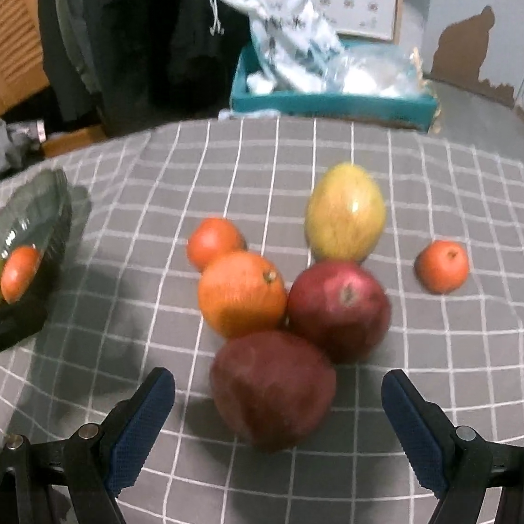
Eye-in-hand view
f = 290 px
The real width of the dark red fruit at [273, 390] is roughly 7cm.
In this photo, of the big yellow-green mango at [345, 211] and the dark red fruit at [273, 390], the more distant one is the big yellow-green mango.
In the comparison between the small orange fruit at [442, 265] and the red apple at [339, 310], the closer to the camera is the red apple.
